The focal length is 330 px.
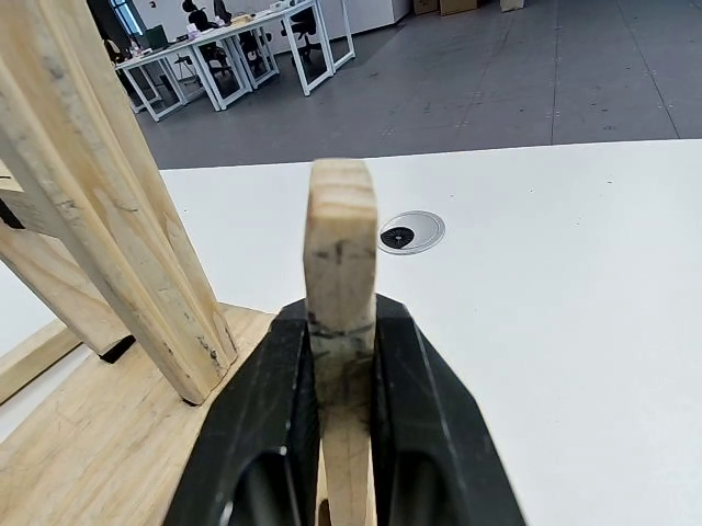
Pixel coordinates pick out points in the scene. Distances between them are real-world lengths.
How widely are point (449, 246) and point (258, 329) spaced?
15.7 centimetres

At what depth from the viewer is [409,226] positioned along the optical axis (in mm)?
292

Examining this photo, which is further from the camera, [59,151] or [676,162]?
[676,162]

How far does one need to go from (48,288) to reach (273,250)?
0.168 meters

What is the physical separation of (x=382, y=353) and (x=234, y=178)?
18.19 inches

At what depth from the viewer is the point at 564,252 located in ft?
0.747

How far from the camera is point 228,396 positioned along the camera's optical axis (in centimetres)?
6.1

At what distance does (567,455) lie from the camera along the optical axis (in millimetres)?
149

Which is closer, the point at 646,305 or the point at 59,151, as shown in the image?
the point at 59,151

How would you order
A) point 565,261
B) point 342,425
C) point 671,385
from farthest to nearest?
point 565,261
point 671,385
point 342,425

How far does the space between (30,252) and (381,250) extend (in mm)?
230

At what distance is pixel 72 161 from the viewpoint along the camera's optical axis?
0.096 metres

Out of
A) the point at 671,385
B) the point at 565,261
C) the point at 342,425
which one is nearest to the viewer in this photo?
the point at 342,425

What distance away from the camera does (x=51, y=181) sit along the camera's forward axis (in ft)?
0.306

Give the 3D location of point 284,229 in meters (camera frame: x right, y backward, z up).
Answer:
(-0.065, -0.343, 0.056)

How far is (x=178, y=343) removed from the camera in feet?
0.488

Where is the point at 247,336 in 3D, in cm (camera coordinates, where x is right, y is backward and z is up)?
(-6.4, -21.2, -3.4)

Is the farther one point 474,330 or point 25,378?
point 25,378

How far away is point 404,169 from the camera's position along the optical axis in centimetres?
36.0

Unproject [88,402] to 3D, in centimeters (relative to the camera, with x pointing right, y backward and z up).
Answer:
(-16.3, -21.0, -7.5)

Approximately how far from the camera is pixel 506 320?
204 mm

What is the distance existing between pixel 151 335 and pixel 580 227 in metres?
0.275

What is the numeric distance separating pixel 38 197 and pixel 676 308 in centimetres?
28.5
